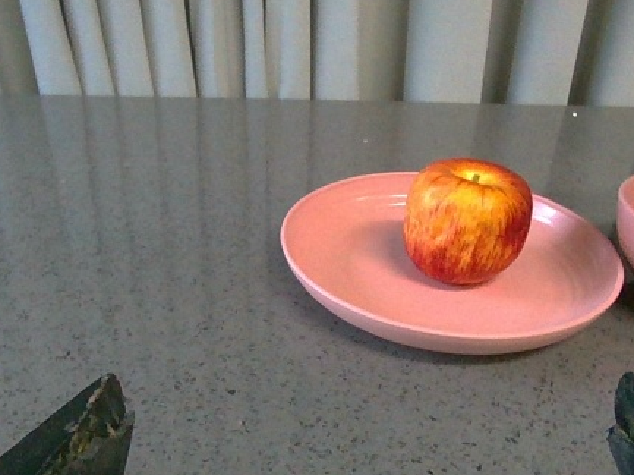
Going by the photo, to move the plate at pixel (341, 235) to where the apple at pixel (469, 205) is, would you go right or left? Right
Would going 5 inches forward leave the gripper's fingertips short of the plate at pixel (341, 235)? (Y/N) Y
